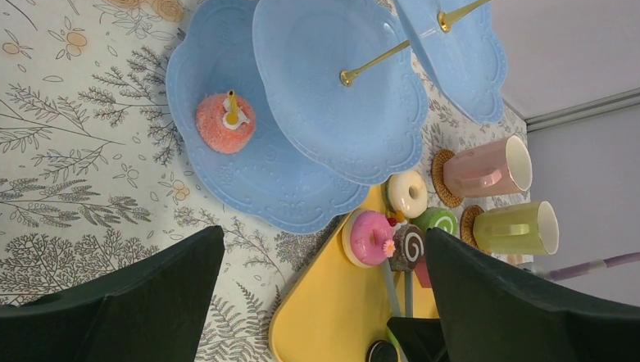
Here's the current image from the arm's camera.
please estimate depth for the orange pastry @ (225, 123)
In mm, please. Estimated at 300 mm.
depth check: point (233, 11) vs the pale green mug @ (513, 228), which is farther The farther one is the pale green mug @ (513, 228).
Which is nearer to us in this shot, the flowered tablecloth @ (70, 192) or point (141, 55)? I'd say the flowered tablecloth @ (70, 192).
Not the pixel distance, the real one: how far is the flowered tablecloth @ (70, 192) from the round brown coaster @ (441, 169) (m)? 0.492 m or so.
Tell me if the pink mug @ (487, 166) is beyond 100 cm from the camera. no
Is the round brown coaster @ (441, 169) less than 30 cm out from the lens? no
